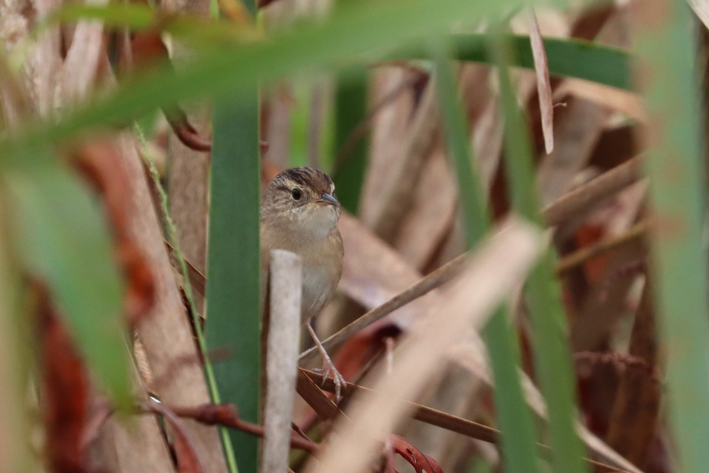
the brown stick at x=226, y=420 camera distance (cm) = 51
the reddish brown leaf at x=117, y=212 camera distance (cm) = 43
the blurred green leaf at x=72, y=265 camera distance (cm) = 40
